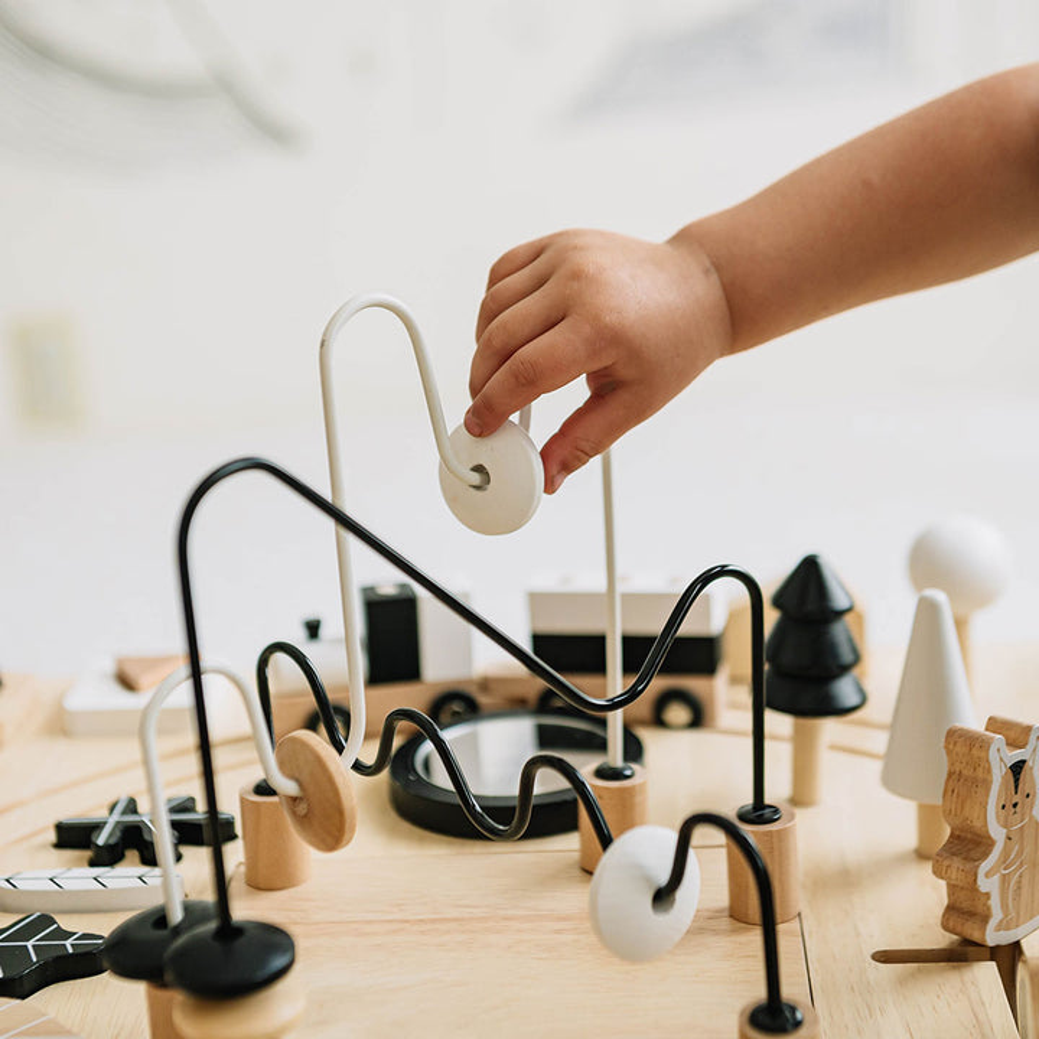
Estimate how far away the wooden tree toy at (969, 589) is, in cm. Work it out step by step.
Endpoints: (940, 520), (969, 678)
Real size ≈ 8.9 cm
Size in pixels = sqrt((969 - 940)^2 + (678 - 520)^2) = 161 px
Focal length ≈ 1180 px
Distance = focal length * real size / size in pixels = 1180 * 8.9 / 161 = 65.2 cm
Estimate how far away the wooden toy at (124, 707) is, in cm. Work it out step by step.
Endpoints: (61, 699), (240, 704)
Real size ≈ 10.5 cm
Size in pixels = sqrt((240 - 61)^2 + (704 - 699)^2) = 179 px
Distance = focal length * real size / size in pixels = 1180 * 10.5 / 179 = 69.2 cm
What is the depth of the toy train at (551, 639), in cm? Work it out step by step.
Endpoints: (375, 639), (722, 645)
Real size ≈ 19.8 cm
Size in pixels = sqrt((722 - 375)^2 + (645 - 639)^2) = 347 px
Distance = focal length * real size / size in pixels = 1180 * 19.8 / 347 = 67.3 cm
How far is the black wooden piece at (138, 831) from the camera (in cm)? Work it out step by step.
Endpoints: (54, 833), (235, 829)
Real size ≈ 8.2 cm
Size in pixels = sqrt((235 - 54)^2 + (833 - 829)^2) = 181 px
Distance = focal length * real size / size in pixels = 1180 * 8.2 / 181 = 53.5 cm
